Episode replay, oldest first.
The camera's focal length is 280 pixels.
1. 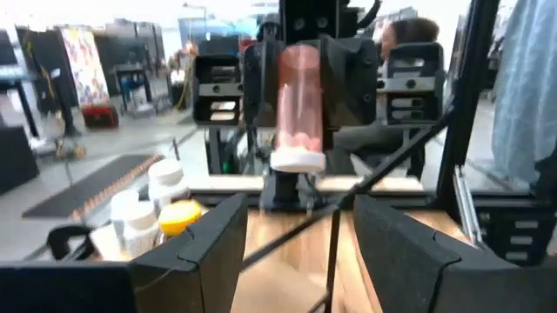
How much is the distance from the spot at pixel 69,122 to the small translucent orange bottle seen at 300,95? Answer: 4.89 m
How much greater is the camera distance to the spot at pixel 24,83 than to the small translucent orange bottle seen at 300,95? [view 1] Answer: 3.20 m
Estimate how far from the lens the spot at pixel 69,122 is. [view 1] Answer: 3.98 m
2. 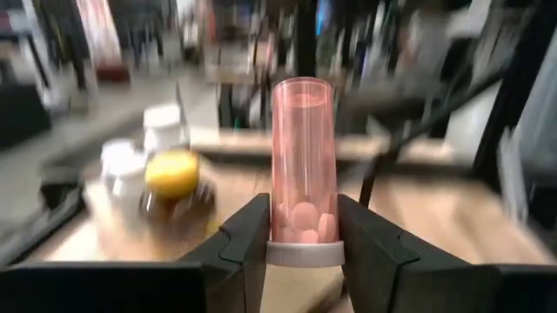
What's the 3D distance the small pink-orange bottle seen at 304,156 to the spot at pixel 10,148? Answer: 3.47 m
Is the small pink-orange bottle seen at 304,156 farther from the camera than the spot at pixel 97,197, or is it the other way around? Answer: The spot at pixel 97,197
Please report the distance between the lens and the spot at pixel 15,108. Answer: 2.56 m
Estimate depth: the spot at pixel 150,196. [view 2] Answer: 0.26 m
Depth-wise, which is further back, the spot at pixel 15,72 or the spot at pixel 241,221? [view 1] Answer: The spot at pixel 15,72
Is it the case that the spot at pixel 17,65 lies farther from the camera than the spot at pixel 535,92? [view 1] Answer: Yes
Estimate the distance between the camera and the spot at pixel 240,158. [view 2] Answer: 0.63 m
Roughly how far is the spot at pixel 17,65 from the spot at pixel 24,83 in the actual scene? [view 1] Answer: 0.21 m
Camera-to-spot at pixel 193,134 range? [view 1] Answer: 4.24 m
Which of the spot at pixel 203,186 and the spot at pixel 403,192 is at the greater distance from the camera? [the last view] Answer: The spot at pixel 403,192
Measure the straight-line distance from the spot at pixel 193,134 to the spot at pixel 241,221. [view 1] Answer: 4.36 m
